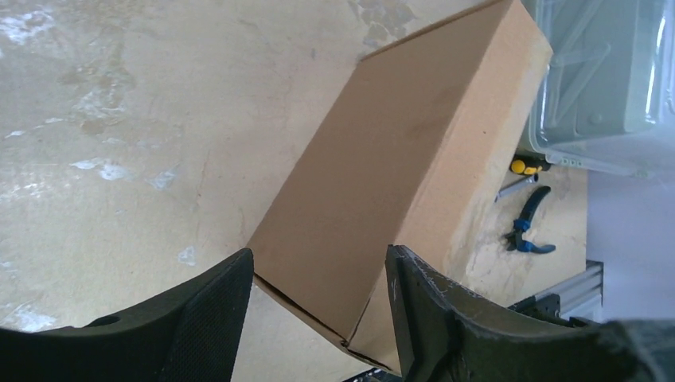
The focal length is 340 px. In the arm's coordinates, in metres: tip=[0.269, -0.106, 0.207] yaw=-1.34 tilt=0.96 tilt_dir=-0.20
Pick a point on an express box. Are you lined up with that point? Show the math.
Express box: pixel (383, 175)
Spot straight below the gripper: (221, 219)
Offset right in the image ≈ 0.072 m
Offset up in the image ≈ 0.037 m
Image right, in the arm's axes = (cos(yaw), sin(yaw)) = (cos(-1.34), sin(-1.34)) = (0.229, -0.973)
Image up, in the arm's axes = (-sin(yaw), cos(yaw)) = (0.973, 0.229)
Move = offset right * image right + offset up * image up = 0.072 * (0.229, -0.973) + 0.037 * (0.973, 0.229) = (0.052, -0.062) m
Target = tip + move = (0.269, -0.106) + (0.052, -0.062) = (0.321, -0.168) m
Distance to move = sqrt(0.052^2 + (-0.062)^2) = 0.081 m
Lined up (within 0.02 m)? 0.081 >= 0.02, so no
